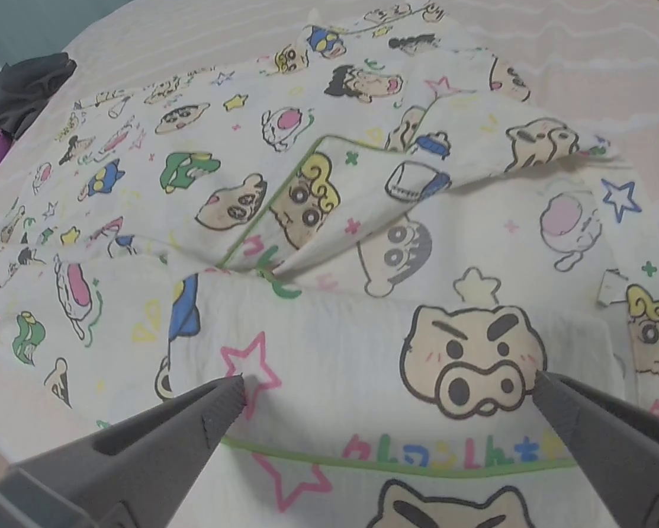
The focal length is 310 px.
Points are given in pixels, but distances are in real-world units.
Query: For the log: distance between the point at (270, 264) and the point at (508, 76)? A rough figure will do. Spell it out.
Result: One hundred ninety-eight millimetres.
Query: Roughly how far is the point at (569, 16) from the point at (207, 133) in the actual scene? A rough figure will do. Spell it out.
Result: Four hundred five millimetres.
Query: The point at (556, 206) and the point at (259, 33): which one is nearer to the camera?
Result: The point at (556, 206).
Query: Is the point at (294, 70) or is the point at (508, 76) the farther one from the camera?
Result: The point at (294, 70).
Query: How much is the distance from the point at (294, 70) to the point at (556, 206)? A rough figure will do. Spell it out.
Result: Two hundred thirty-seven millimetres.
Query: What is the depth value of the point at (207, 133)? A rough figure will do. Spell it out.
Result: Two hundred thirty-three millimetres.
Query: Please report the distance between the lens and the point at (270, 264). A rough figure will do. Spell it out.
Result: One hundred forty-three millimetres.
